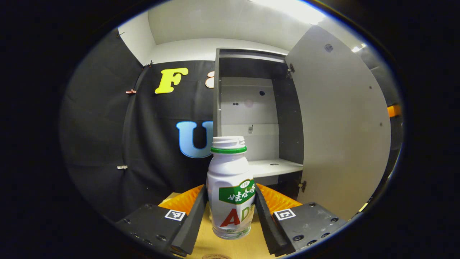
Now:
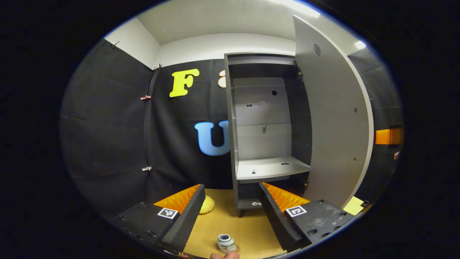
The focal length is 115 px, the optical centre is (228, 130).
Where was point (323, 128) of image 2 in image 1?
[316, 120]
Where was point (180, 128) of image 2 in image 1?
[161, 126]
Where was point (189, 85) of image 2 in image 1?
[176, 82]
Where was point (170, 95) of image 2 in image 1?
[156, 91]
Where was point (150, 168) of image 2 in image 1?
[126, 167]
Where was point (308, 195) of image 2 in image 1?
[301, 197]
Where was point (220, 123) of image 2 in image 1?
[203, 124]
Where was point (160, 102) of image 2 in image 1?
[145, 98]
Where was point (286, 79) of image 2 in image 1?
[274, 80]
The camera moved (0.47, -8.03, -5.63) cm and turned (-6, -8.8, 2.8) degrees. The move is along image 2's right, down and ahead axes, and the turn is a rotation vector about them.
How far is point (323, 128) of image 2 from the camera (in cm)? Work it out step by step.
In image 1: (316, 120)
Lens distortion: too large to triangulate
Estimated depth ≈ 32.3 cm
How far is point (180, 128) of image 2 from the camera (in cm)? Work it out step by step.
In image 1: (161, 126)
Lens distortion: too large to triangulate
Estimated depth ≈ 90.9 cm
